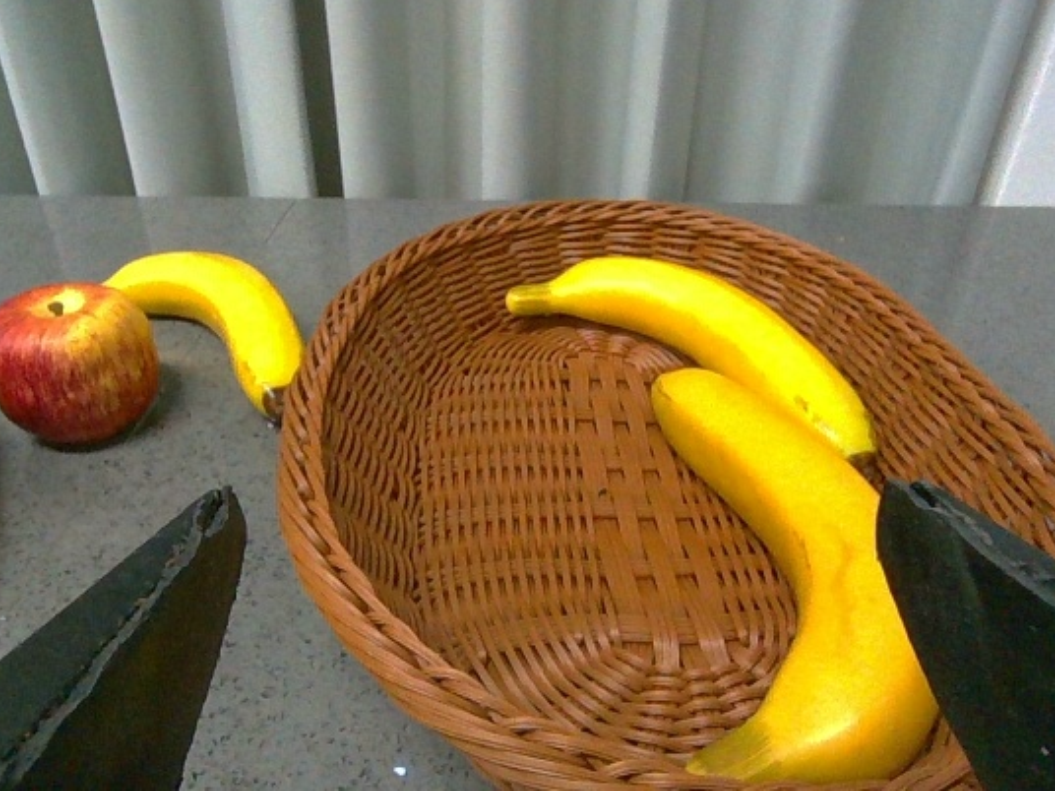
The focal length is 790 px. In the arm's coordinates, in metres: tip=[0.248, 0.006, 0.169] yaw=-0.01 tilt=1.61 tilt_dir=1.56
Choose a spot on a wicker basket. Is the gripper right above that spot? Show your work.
Wicker basket: at (500, 536)
Where the gripper would land: below the picture
Error right in the picture ≈ -0.002 m
Error up in the picture ≈ 0.148 m
Picture right, in the arm's axes = (cos(yaw), sin(yaw)) = (cos(-0.01), sin(-0.01)) = (1.000, -0.010)
Picture up, in the arm's axes = (-sin(yaw), cos(yaw)) = (0.010, 1.000)
Move = error right × picture right + error up × picture up = -0.002 × (1.000, -0.010) + 0.148 × (0.010, 1.000) = (-0.001, 0.148) m
New position = tip + move = (0.248, 0.006) + (-0.001, 0.148) = (0.247, 0.154) m
Distance to move = √((-0.001)² + 0.148²) = 0.148 m
Lined up (within 0.02 m)? 0.148 ≥ 0.02, so no
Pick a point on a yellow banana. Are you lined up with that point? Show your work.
Yellow banana: at (676, 304)
Where the gripper would land: below the picture
Error right in the picture ≈ 0.088 m
Error up in the picture ≈ 0.271 m
Picture right, in the arm's axes = (cos(yaw), sin(yaw)) = (cos(-0.01), sin(-0.01)) = (1.000, -0.010)
Picture up, in the arm's axes = (-sin(yaw), cos(yaw)) = (0.010, 1.000)
Move = error right × picture right + error up × picture up = 0.088 × (1.000, -0.010) + 0.271 × (0.010, 1.000) = (0.091, 0.270) m
New position = tip + move = (0.248, 0.006) + (0.091, 0.270) = (0.339, 0.276) m
Distance to move = √(0.091² + 0.270²) = 0.285 m
Lined up (within 0.02 m)? 0.285 ≥ 0.02, so no
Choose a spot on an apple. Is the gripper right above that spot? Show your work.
Apple: at (67, 353)
Where the gripper would land: below the picture
Error right in the picture ≈ -0.183 m
Error up in the picture ≈ 0.209 m
Picture right, in the arm's axes = (cos(yaw), sin(yaw)) = (cos(-0.01), sin(-0.01)) = (1.000, -0.010)
Picture up, in the arm's axes = (-sin(yaw), cos(yaw)) = (0.010, 1.000)
Move = error right × picture right + error up × picture up = -0.183 × (1.000, -0.010) + 0.209 × (0.010, 1.000) = (-0.181, 0.211) m
New position = tip + move = (0.248, 0.006) + (-0.181, 0.211) = (0.067, 0.217) m
Distance to move = √((-0.181)² + 0.211²) = 0.278 m
Lined up (within 0.02 m)? 0.278 ≥ 0.02, so no
